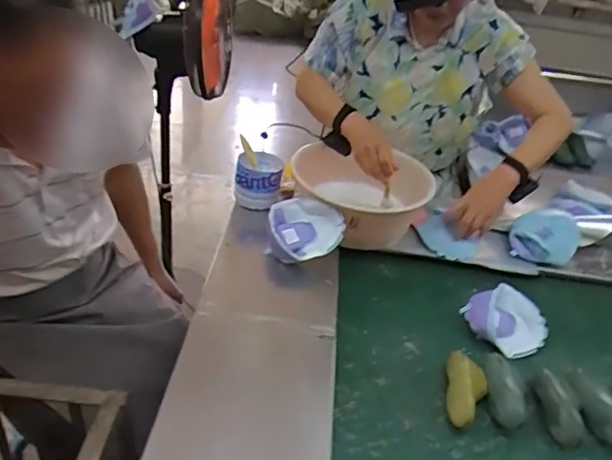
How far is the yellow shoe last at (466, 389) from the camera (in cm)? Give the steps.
Opposite edges: (459, 350), (459, 427)
Real span ≈ 12.2 cm
Apparent span = 427 − 350 = 77 px
Focal length ≈ 560 px
Distance from the camera = focal length × real span ÷ apparent span = 560 × 12.2 ÷ 77 = 88.7 cm
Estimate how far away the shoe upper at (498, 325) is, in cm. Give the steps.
Opposite edges: (473, 294), (536, 351)
Real span ≈ 15.5 cm
Apparent span = √((536 − 473)² + (351 − 294)²) = 85 px
Distance from the camera = focal length × real span ÷ apparent span = 560 × 15.5 ÷ 85 = 102.1 cm
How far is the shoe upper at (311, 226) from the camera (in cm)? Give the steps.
Opposite edges: (268, 230), (344, 230)
Real span ≈ 15.1 cm
Apparent span = 344 − 268 = 76 px
Distance from the camera = focal length × real span ÷ apparent span = 560 × 15.1 ÷ 76 = 111.3 cm
